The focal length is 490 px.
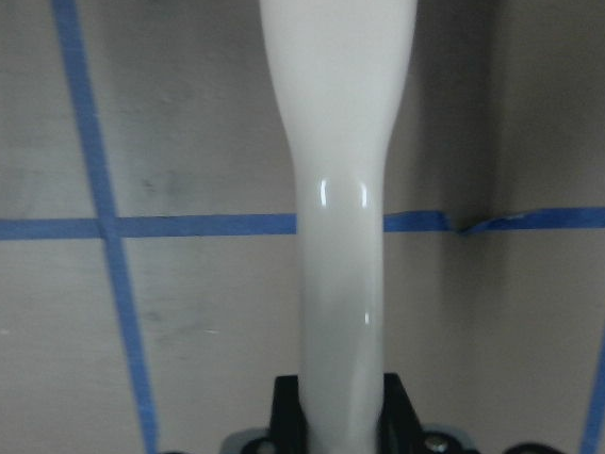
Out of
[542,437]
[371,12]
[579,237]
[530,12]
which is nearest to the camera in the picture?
[371,12]

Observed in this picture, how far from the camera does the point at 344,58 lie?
11.8cm

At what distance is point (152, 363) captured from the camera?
254mm

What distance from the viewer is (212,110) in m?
0.206

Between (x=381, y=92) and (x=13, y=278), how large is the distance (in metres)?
0.205

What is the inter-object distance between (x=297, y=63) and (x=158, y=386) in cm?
20.0

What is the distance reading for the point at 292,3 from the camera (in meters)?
0.117

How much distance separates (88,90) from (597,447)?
31.0 centimetres

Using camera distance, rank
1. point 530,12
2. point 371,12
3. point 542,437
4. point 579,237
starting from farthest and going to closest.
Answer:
point 542,437 > point 579,237 > point 530,12 > point 371,12

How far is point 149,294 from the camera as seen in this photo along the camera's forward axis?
0.783 ft

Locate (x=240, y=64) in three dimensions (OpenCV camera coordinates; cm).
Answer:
(-2.5, -6.5, 19.9)

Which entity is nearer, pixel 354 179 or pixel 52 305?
pixel 354 179

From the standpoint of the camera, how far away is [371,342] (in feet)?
0.418

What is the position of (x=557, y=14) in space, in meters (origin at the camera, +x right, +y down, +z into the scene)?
(0.098, -0.081, 0.189)

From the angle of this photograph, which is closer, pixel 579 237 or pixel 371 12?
pixel 371 12

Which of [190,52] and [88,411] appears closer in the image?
[190,52]

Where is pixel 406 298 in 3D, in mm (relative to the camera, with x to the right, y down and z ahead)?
(50, 34, 236)

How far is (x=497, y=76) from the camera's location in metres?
0.198

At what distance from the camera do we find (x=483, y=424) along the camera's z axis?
0.263 meters

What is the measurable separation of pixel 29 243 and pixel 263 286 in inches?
4.38

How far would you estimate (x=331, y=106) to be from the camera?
0.120 metres

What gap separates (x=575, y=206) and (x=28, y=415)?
296 millimetres

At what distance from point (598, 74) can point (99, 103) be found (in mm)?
203
